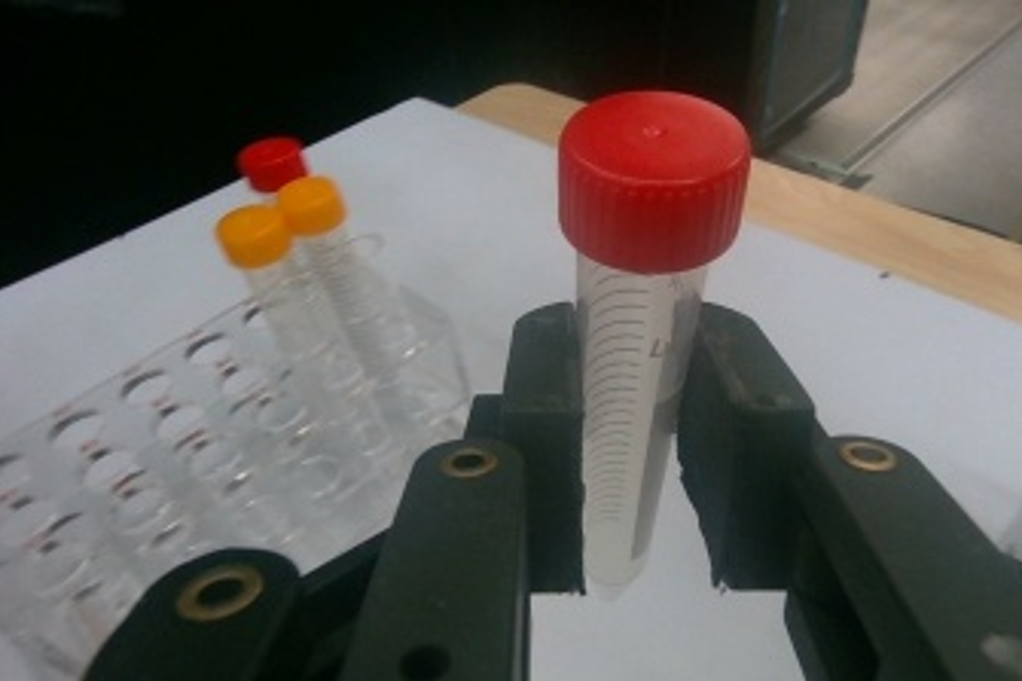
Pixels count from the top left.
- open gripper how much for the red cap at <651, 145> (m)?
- The red cap at <651, 145>: about 0.018 m.
